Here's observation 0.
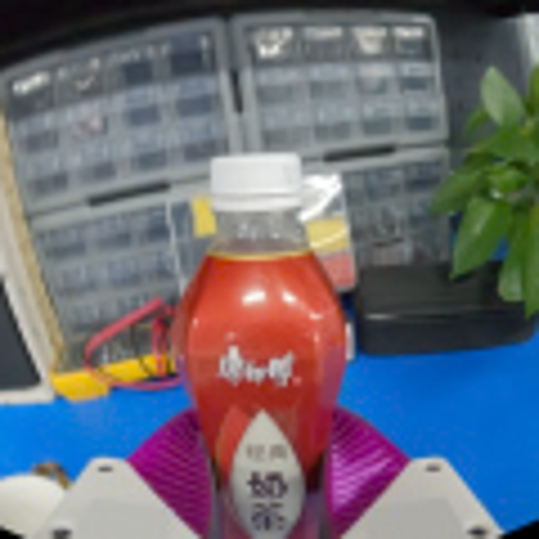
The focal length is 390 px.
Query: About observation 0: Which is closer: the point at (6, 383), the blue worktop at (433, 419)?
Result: blue worktop at (433, 419)
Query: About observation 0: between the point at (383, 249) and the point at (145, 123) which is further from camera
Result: point at (383, 249)
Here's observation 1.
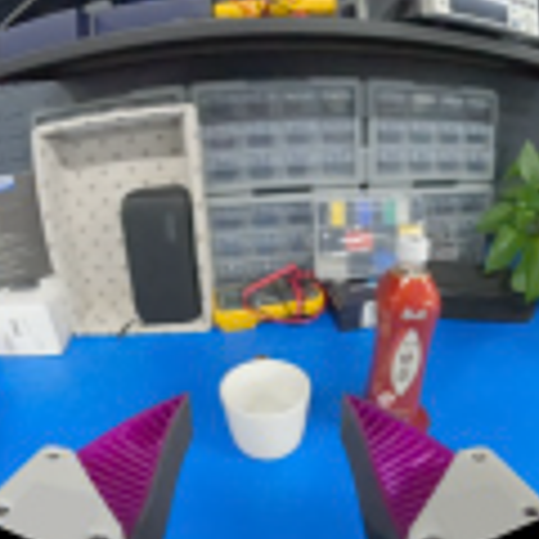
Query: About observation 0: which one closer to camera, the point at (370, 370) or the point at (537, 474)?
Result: point at (537, 474)
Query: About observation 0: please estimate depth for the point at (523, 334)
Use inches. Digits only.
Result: 14.1
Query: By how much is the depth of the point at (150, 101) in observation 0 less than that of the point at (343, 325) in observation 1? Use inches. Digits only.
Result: 8.2
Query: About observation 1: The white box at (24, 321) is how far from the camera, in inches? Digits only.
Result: 20.7
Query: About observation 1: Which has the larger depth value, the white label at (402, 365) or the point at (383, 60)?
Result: point at (383, 60)
